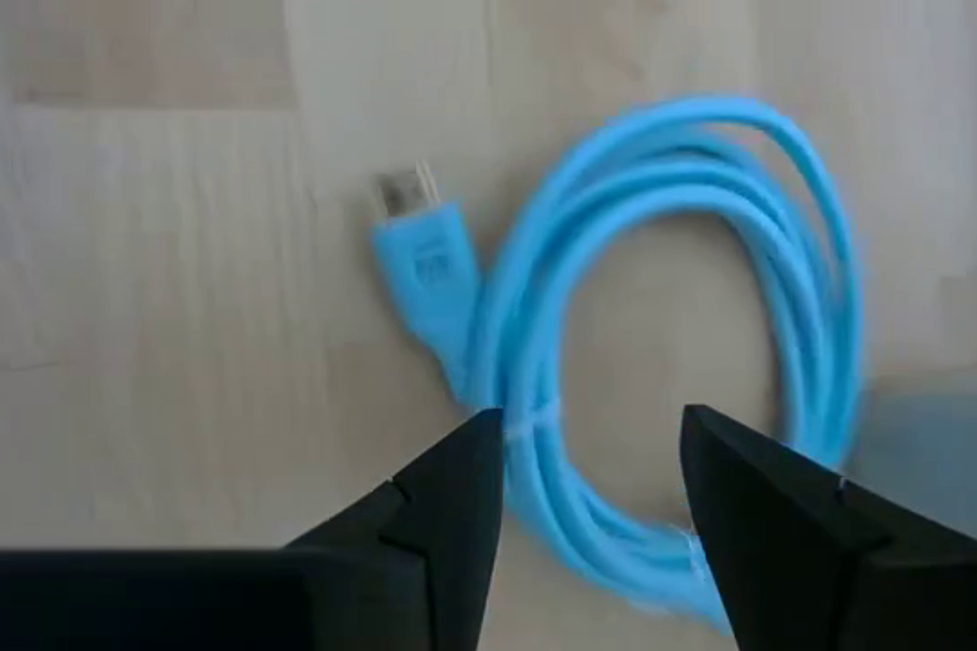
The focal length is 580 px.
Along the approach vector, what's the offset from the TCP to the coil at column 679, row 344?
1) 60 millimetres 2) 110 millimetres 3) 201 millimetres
1
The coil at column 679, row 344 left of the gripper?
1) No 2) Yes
1
